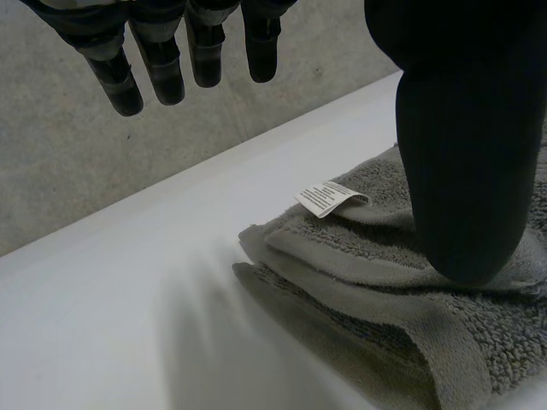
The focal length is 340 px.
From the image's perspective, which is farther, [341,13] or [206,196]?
[341,13]

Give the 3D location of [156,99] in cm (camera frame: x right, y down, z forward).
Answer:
(-21.9, -20.2, 62.3)

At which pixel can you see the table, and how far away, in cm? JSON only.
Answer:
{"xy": [129, 291], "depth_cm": 29.1}

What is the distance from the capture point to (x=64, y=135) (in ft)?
1.90

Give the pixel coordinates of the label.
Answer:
(329,199)

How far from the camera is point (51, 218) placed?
601mm

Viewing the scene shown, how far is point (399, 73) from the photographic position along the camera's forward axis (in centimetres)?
80.4

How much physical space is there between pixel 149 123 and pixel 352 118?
373 millimetres

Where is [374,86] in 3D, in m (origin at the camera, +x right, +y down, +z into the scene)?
(0.228, -0.275, 0.759)

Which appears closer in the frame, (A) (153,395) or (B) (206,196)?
(A) (153,395)

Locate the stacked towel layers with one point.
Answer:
[359, 266]

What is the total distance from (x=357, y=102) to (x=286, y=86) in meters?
0.16

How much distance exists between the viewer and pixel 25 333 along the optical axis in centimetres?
28.9

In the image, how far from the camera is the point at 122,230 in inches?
18.14

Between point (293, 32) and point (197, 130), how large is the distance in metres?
0.29

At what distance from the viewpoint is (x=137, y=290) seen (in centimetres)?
28.8

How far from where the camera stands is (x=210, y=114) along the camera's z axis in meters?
0.67

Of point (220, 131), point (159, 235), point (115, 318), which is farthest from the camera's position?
point (220, 131)

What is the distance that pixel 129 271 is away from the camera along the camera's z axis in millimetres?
329

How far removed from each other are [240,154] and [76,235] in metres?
0.30
